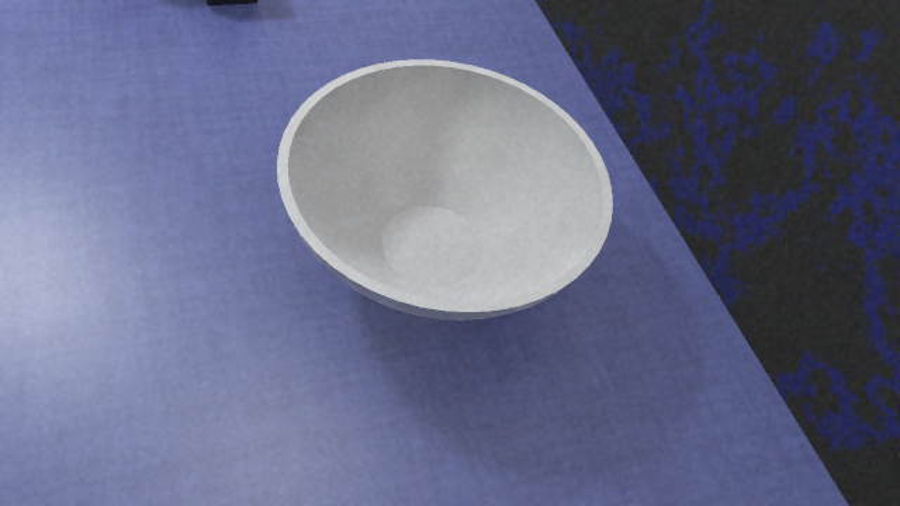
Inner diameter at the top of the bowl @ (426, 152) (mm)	144
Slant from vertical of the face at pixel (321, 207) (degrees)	40
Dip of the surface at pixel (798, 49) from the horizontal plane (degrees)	90
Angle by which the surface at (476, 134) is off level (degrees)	50
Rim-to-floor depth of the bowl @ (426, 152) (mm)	57
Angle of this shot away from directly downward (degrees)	38
